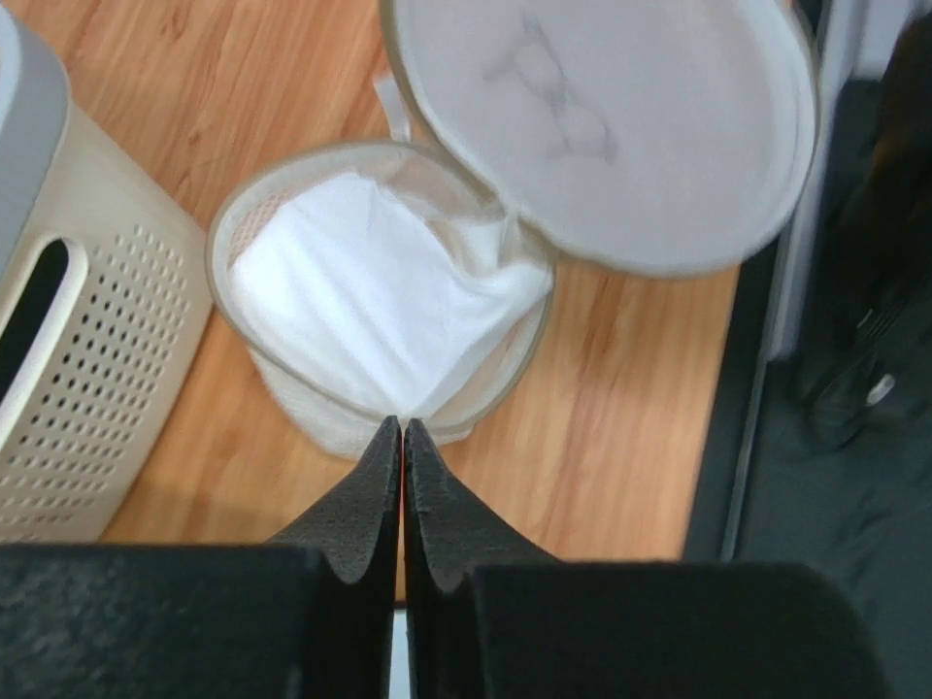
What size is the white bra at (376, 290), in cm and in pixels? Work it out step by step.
Real span ≈ 10.3 cm
Edge pixels: (300, 375), (444, 216)
Apparent span = sqrt((444 - 300)^2 + (375 - 216)^2) = 215 px
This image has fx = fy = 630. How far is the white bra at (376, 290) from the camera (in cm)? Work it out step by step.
Distance = focal length * real span / apparent span = 630 * 10.3 / 215 = 30.2 cm
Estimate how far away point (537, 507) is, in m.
0.345
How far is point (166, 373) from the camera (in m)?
0.374
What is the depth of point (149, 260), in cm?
33.0
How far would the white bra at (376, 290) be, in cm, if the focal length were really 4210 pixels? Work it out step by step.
Distance = focal length * real span / apparent span = 4210 * 10.3 / 215 = 201.7 cm
